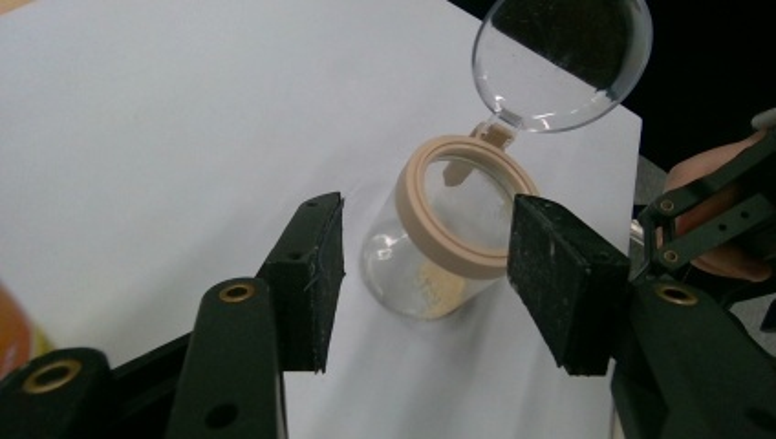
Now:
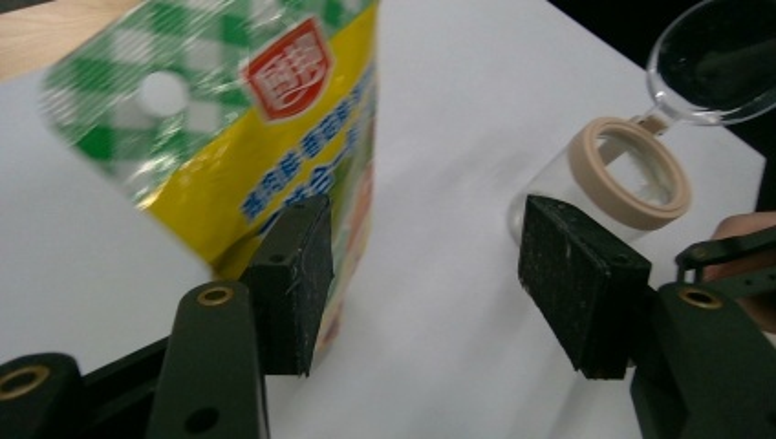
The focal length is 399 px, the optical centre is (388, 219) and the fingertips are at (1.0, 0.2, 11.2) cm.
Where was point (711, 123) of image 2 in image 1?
[553, 129]
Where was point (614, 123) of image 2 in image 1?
[452, 143]
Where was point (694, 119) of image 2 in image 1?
[536, 127]
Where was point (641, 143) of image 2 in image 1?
[488, 160]
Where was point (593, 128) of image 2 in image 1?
[423, 155]
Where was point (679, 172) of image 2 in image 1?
[529, 187]
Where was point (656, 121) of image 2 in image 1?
[499, 131]
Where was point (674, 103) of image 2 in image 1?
[513, 108]
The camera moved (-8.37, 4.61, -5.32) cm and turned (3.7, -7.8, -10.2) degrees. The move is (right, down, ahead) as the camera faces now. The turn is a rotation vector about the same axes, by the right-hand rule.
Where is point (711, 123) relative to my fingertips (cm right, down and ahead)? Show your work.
Match in image 1: (553, 129)
Lens distortion: small
With the camera's turn undone = (553, 129) rotated by (-3.7, 7.8, 10.2) degrees = (631, 188)
Parallax in x = 631 − 711 = -80 px
Pixels from centre = 631 − 388 = 243 px
Depth = (focal length × move right − pixels from centre × move ahead) ÷ parallax = (399 × (-8.37) − 243 × (-5.32)) ÷ (-80) = (-3339.63 − (-1292.76)) ÷ (-80) = -2046.87 ÷ (-80) = 25.6 cm
Right of the camera ≈ 21.0 cm
Down from the camera ≈ -6.3 cm
From the fingertips = (right, down, depth) − fingertips = (21.0, -6.3, 25.6) − (1.0, 0.2, 11.2) = (20.0, -6.5, 14.4) cm
Between the fingers? no
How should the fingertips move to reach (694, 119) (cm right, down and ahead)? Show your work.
Match in image 1: (536, 127)
Lens distortion: small
With the camera's turn undone = (536, 127) rotated by (-3.7, 7.8, 10.2) degrees = (612, 183)
Parallax in x = 612 − 694 = -82 px
Pixels from centre = 612 − 388 = 224 px
Depth = (focal length × move right − pixels from centre × move ahead) ÷ parallax = (399 × (-8.37) − 224 × (-5.32)) ÷ (-82) = (-3339.63 − (-1191.68)) ÷ (-82) = -2147.95 ÷ (-82) = 26.2 cm
Right of the camera ≈ 20.4 cm
Down from the camera ≈ -6.7 cm
From the fingertips = (right, down, depth) − fingertips = (20.4, -6.7, 26.2) − (1.0, 0.2, 11.2) = (19.4, -6.9, 15.0) cm
Between the fingers? no
